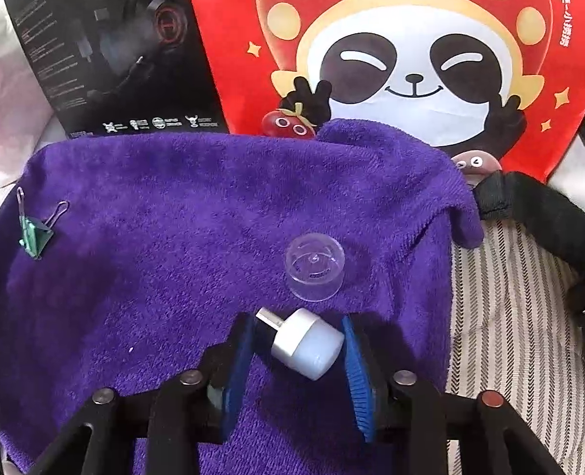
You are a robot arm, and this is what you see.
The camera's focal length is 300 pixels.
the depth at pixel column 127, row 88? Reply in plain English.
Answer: 187 millimetres.
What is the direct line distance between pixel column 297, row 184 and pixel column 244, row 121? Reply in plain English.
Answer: ~62 millimetres
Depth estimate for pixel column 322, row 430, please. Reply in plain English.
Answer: Roughly 102 millimetres.
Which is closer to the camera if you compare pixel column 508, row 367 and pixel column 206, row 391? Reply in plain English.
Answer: Pixel column 206, row 391 is closest.
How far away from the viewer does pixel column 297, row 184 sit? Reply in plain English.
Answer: Estimated at 152 millimetres.
